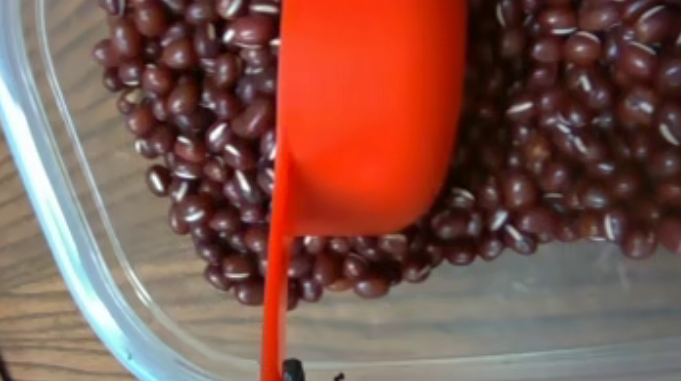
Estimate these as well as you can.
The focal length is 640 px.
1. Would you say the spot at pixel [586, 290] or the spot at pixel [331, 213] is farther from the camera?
Probably the spot at pixel [586, 290].
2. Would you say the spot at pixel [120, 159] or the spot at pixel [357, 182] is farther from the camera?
Probably the spot at pixel [120, 159].
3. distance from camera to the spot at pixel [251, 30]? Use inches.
Looks like 4.7 inches.
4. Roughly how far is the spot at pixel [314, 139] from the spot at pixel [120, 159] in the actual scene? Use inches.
Close to 5.4 inches.
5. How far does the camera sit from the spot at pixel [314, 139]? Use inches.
Approximately 3.9 inches.
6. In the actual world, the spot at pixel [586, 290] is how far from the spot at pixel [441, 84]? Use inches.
Around 3.1 inches, point to point.
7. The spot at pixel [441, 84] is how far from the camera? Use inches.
I'd estimate 4.0 inches.
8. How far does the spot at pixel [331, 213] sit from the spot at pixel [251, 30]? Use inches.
About 1.5 inches apart.
